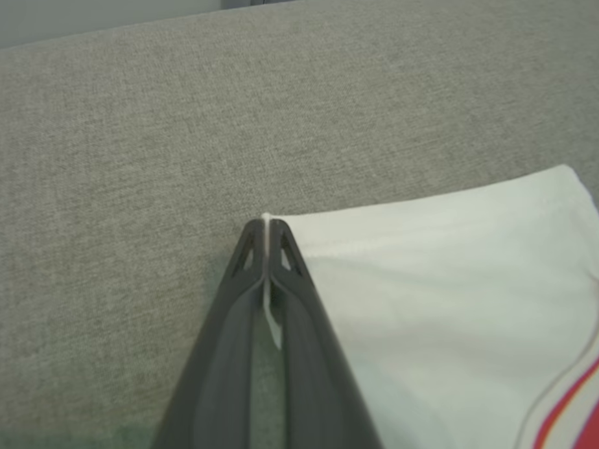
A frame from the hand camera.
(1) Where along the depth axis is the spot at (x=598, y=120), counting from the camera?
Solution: 16.7 centimetres
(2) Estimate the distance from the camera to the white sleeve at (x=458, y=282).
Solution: 12.3 centimetres
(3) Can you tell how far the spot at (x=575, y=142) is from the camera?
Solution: 15.7 centimetres
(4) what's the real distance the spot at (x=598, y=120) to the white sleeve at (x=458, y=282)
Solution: 12.3 centimetres
